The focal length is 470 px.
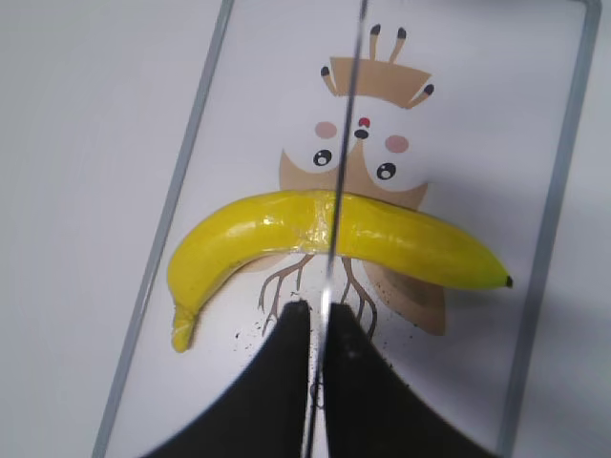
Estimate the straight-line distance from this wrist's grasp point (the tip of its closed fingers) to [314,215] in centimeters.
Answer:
12.7

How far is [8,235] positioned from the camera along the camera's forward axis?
31.7cm

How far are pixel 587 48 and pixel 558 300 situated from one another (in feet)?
0.46

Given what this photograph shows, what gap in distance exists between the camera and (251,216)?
0.810ft

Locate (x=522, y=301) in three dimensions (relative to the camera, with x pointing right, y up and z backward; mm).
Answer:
(113, -46, -249)

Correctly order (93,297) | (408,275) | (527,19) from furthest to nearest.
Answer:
(93,297) → (527,19) → (408,275)

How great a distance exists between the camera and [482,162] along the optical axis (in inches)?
10.33

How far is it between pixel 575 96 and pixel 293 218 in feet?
0.55

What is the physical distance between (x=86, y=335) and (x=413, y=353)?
0.20 metres

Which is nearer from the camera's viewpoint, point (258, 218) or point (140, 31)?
point (258, 218)

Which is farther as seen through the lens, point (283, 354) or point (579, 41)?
point (579, 41)

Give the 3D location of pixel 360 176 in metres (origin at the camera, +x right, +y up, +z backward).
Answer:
(0.030, 0.022, -0.271)

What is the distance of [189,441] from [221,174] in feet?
0.77

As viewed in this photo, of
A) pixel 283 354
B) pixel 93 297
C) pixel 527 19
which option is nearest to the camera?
pixel 283 354

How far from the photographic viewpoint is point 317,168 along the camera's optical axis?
27.6 cm

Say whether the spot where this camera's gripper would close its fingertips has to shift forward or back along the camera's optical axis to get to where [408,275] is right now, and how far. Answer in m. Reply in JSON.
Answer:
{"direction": "forward", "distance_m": 0.121}

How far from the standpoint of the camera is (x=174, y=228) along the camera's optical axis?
292mm

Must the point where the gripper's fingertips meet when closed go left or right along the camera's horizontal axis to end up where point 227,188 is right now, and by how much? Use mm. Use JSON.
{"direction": "left", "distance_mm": 52}

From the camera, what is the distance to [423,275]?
9.22 inches

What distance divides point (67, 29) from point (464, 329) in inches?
12.65

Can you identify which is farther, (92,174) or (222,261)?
(92,174)

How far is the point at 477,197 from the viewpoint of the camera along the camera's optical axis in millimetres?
261

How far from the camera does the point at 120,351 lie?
0.958 ft

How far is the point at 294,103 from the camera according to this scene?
0.28m

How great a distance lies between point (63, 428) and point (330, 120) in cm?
25.2

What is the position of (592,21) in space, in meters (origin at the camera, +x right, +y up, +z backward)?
(0.157, 0.107, -0.261)

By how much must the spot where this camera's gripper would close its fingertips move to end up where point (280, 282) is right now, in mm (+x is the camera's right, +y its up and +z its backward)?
(-19, -7, -152)
